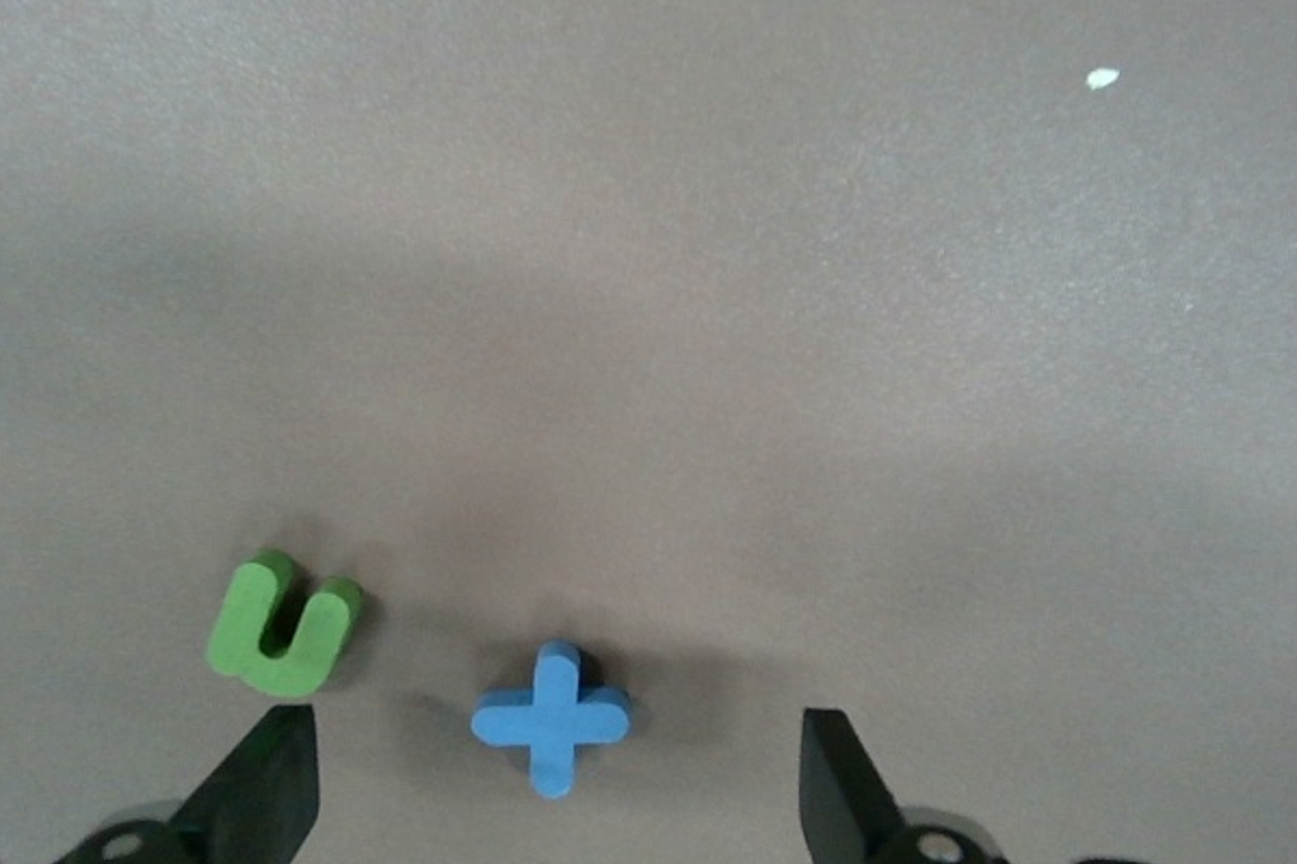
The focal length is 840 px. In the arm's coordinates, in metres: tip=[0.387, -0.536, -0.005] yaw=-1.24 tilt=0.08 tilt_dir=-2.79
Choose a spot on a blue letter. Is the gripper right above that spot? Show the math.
Blue letter: at (551, 717)
Going straight down, the gripper lands at: (558, 757)
Offset right in the image ≈ -0.001 m
Offset up in the image ≈ 0.010 m
Image right, in the arm's axes = (cos(yaw), sin(yaw)) = (cos(-1.24), sin(-1.24)) = (0.325, -0.946)
Image up, in the arm's axes = (-sin(yaw), cos(yaw)) = (0.946, 0.325)
Move = offset right × image right + offset up × image up = -0.001 × (0.325, -0.946) + 0.010 × (0.946, 0.325) = (0.009, 0.004) m
Goal = tip + move = (0.387, -0.536) + (0.009, 0.004) = (0.396, -0.532) m
Distance to move = √(0.009² + 0.004²) = 0.010 m
Lined up (within 0.02 m)? 0.010 < 0.02, so yes
